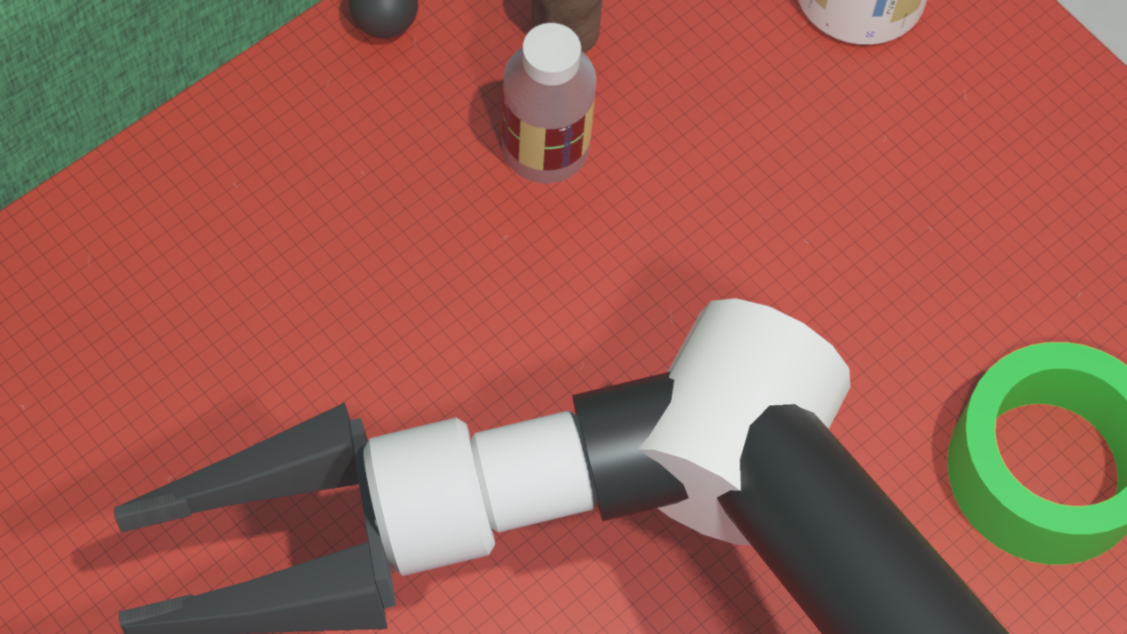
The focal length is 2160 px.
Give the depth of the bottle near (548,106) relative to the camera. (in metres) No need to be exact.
1.14
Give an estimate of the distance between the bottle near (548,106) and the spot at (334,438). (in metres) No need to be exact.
0.24
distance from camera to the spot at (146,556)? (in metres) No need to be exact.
1.11
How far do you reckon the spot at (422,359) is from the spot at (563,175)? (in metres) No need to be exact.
0.13
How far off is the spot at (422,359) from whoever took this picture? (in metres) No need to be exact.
1.16
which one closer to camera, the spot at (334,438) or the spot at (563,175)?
spot at (334,438)
